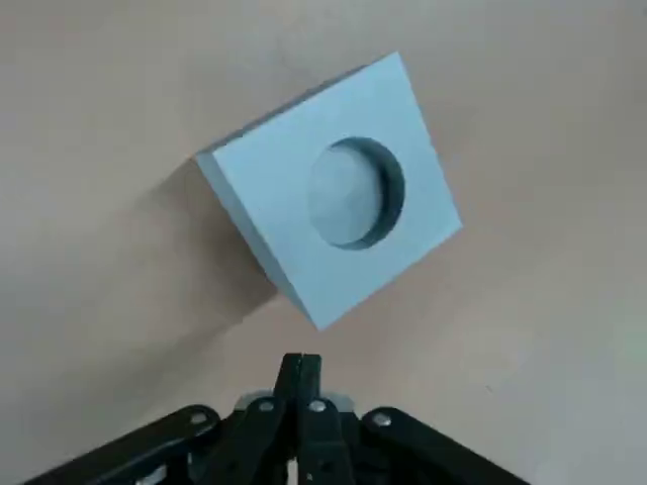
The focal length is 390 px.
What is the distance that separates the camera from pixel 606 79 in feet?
1.058

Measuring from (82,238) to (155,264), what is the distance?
0.039m

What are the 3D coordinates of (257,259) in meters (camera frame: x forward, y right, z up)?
(0.240, -0.042, -0.007)

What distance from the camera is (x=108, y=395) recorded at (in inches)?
9.08

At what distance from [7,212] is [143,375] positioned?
0.114 m

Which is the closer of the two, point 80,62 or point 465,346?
point 80,62

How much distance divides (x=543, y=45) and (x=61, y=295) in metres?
0.363

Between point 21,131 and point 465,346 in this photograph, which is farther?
point 465,346

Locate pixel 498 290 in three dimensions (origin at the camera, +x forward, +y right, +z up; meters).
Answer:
(0.329, 0.146, -0.036)

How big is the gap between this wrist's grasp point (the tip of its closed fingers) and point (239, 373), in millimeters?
118

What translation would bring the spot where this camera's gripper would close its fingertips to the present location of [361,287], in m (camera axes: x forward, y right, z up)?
(0.027, 0.025, 0.032)

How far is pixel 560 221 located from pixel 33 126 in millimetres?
379

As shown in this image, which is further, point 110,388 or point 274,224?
point 110,388

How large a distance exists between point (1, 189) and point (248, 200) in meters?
0.133

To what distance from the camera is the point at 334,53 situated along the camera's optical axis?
0.236m

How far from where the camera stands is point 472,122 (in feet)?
0.929

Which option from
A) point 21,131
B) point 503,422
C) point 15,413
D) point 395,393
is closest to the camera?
point 21,131

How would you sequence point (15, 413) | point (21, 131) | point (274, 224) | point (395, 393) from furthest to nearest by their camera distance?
point (395, 393) > point (15, 413) > point (21, 131) > point (274, 224)

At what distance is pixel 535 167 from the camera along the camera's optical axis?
314 millimetres

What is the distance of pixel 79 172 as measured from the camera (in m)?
0.201

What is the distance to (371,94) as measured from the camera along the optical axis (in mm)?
168

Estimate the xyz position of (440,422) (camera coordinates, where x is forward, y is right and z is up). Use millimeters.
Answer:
(338, 100, -151)

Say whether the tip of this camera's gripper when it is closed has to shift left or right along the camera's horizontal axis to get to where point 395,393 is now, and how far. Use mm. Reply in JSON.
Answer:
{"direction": "right", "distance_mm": 64}

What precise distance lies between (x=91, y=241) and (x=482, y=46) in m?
0.280

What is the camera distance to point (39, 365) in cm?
21.4

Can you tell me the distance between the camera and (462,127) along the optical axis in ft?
0.921

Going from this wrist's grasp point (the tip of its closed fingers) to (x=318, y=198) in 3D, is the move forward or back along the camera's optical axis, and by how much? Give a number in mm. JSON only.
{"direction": "forward", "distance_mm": 25}
